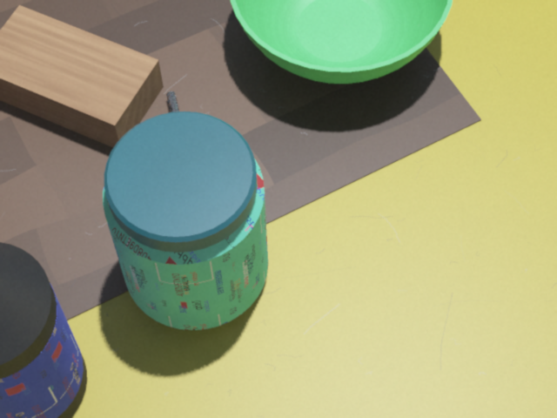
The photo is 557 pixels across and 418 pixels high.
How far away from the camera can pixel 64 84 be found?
0.704 m

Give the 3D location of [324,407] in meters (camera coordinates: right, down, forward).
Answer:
(0.025, 0.110, 0.629)

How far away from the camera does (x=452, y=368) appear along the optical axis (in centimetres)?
63.9

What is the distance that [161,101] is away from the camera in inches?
28.82

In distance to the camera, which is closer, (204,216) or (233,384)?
(204,216)

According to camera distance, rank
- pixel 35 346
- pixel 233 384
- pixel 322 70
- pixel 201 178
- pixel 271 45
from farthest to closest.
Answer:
1. pixel 271 45
2. pixel 322 70
3. pixel 233 384
4. pixel 201 178
5. pixel 35 346

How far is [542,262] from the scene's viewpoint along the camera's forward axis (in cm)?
67.1

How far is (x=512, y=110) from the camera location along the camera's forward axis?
0.725 meters

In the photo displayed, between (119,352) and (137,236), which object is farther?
(119,352)

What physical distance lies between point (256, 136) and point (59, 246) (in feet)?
0.463

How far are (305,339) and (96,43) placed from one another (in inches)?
9.20

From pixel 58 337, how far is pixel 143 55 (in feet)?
0.725

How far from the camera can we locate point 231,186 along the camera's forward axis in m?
0.573

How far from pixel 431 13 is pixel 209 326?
0.252 meters

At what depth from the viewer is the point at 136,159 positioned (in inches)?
22.90

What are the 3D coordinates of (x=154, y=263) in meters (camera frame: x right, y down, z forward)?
(-0.063, 0.028, 0.577)

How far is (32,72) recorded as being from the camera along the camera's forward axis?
2.327 feet
